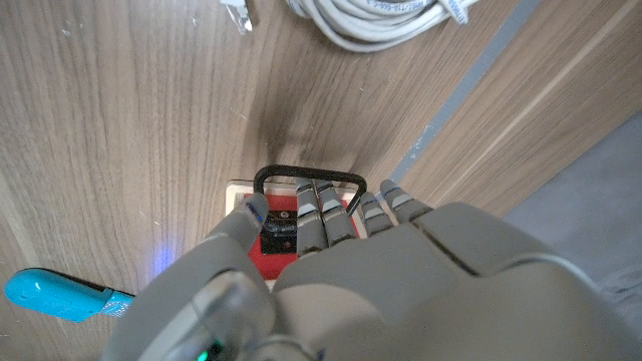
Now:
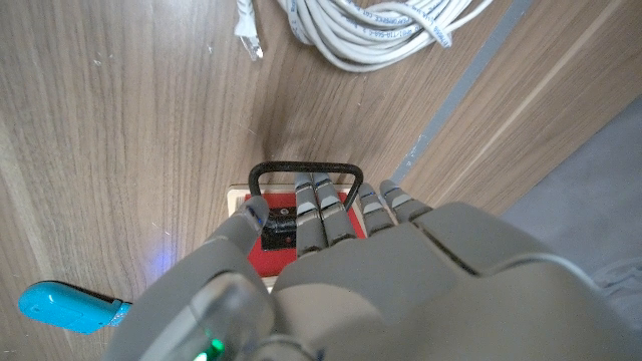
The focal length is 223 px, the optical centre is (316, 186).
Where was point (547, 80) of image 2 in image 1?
[569, 68]
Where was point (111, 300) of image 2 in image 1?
[102, 288]
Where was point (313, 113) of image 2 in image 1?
[311, 98]
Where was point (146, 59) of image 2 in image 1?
[122, 31]
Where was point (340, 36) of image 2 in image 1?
[341, 8]
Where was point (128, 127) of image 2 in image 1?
[107, 108]
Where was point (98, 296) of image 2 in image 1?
[88, 284]
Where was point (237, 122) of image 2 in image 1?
[227, 106]
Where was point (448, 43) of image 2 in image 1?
[464, 19]
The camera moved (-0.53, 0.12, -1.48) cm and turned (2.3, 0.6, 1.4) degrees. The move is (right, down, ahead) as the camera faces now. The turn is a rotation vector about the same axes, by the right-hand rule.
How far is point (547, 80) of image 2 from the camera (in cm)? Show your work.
Match in image 1: (569, 68)
Lens distortion: small, but non-square pixels can throw off triangulation
Estimated depth ≈ 24.3 cm
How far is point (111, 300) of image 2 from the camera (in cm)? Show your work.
Match in image 1: (102, 288)
Lens distortion: small, but non-square pixels can throw off triangulation
Estimated depth ≈ 29.9 cm
